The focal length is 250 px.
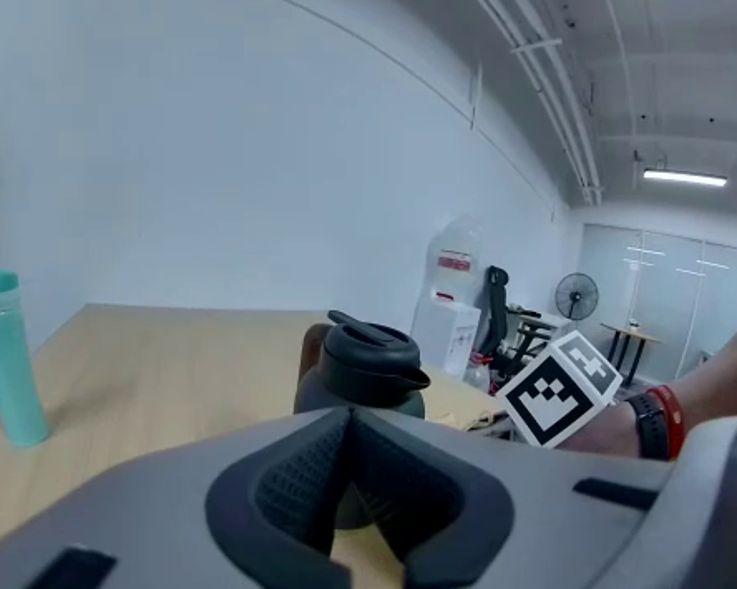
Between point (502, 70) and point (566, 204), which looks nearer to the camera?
point (502, 70)

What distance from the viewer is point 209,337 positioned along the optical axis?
65.6cm

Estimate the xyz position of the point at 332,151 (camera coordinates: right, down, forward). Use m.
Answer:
(-0.167, -0.690, 1.105)

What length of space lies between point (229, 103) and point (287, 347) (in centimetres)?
99.4

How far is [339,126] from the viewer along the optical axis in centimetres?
109.1

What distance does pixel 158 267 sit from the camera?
0.777 meters

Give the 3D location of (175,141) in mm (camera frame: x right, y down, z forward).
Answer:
(-722, -575, 704)

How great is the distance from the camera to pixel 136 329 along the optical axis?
22.45 inches

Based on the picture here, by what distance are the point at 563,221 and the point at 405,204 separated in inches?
144.40

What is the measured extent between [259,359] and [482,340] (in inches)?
85.79

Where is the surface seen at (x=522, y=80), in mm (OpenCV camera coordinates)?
(1824, -2469, 2130)

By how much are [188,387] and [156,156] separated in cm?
85.4

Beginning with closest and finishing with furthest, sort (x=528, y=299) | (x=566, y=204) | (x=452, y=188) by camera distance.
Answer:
(x=452, y=188) → (x=528, y=299) → (x=566, y=204)

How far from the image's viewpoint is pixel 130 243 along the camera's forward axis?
0.689 meters

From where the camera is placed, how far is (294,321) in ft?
3.248

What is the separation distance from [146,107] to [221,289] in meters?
0.790

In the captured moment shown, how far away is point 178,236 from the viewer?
2.627 feet

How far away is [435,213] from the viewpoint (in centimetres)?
160.9

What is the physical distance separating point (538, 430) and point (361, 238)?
121.9 cm

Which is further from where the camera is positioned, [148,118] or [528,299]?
[528,299]

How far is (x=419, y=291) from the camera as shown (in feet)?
5.451

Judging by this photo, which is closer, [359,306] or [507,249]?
[359,306]

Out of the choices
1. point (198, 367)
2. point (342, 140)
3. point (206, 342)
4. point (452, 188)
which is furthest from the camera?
point (452, 188)
